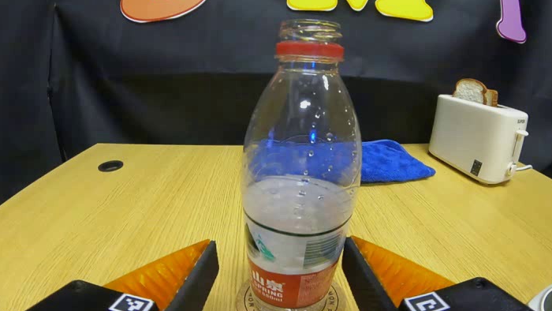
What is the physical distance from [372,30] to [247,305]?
0.537 m

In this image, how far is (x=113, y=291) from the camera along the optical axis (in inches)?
2.88

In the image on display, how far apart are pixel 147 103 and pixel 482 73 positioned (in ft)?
2.631

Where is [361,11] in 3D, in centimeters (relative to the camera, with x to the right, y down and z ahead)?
(17.3, -33.1, 40.7)

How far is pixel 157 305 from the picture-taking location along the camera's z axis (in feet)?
0.246

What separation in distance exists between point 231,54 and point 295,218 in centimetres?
45.0

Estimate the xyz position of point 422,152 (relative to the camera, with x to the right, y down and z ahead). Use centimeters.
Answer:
(32.0, -0.2, 48.0)

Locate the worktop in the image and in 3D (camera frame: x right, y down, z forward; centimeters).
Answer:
(113, 223), at (-20.0, 9.8, 24.9)

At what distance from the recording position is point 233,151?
0.505 meters

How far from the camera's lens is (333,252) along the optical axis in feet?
0.393

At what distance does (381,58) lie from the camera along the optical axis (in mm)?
436

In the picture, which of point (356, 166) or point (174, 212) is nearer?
point (356, 166)

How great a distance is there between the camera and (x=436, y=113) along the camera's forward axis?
0.439m

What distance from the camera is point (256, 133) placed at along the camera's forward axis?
10.5cm

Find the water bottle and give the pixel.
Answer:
[300,185]

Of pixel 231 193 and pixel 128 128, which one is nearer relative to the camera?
pixel 231 193

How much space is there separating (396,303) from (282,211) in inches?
2.71

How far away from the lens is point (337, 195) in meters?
0.104
